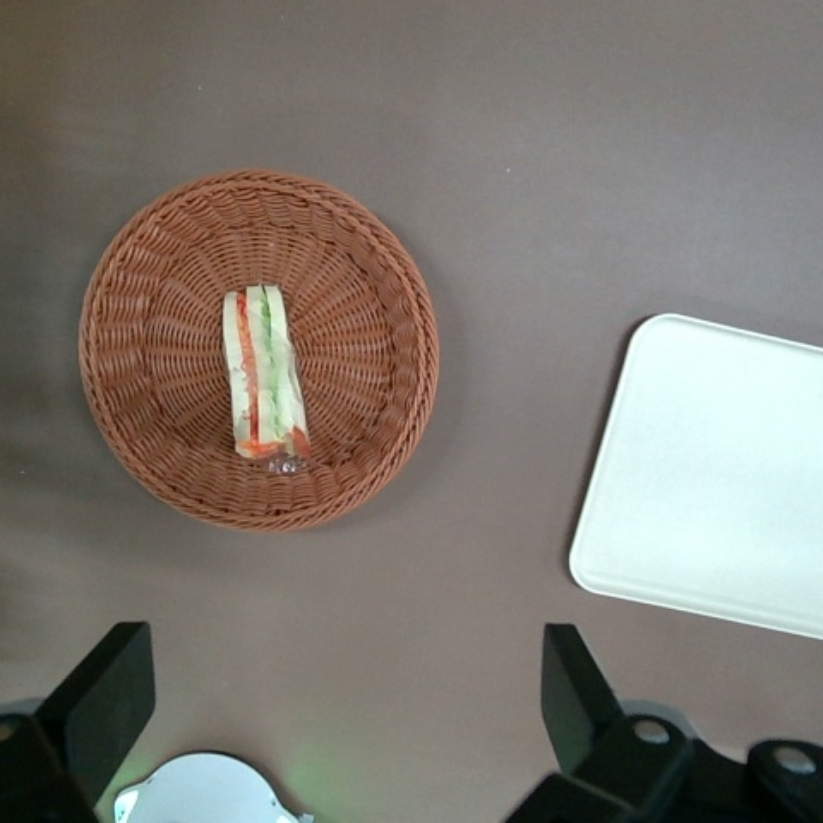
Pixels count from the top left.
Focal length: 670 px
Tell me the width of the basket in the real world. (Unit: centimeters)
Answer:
29.2
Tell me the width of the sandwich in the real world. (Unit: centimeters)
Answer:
5.2
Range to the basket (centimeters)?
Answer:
55.5
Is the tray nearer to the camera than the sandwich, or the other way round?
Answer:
sandwich
